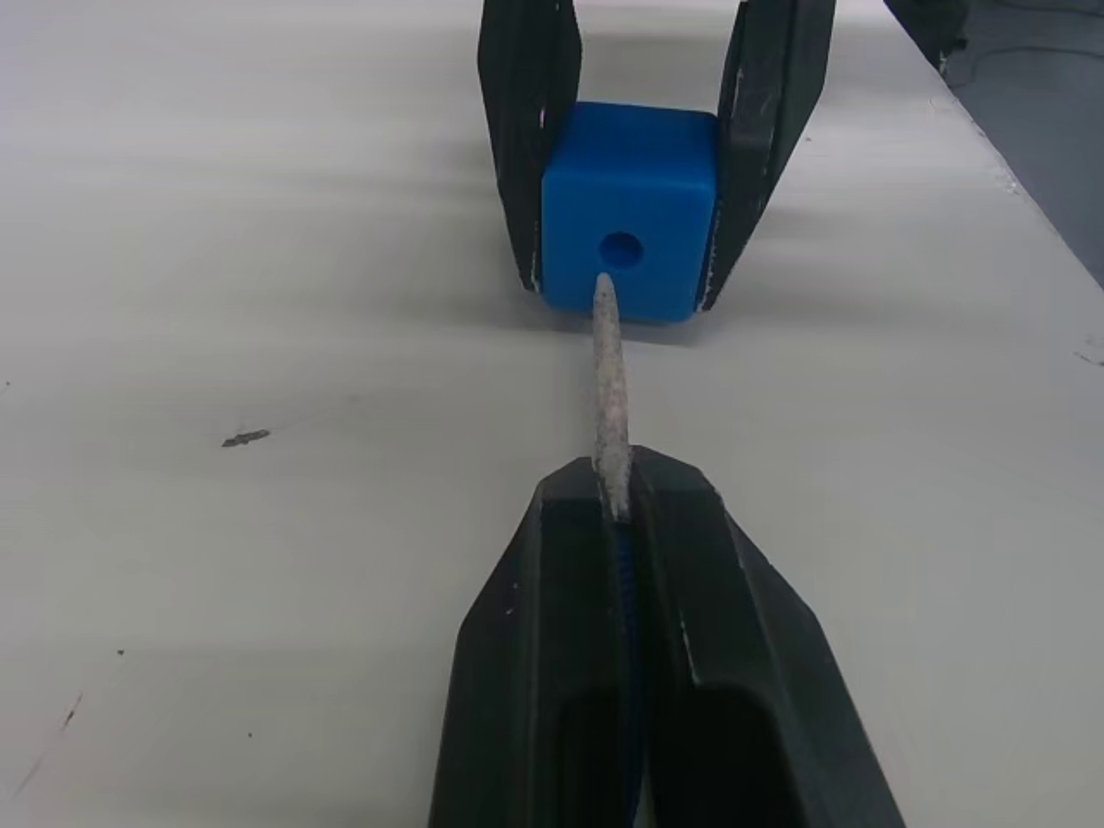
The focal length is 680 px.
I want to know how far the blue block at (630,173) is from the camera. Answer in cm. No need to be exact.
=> 11 cm.
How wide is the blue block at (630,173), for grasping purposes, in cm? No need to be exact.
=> 3 cm.
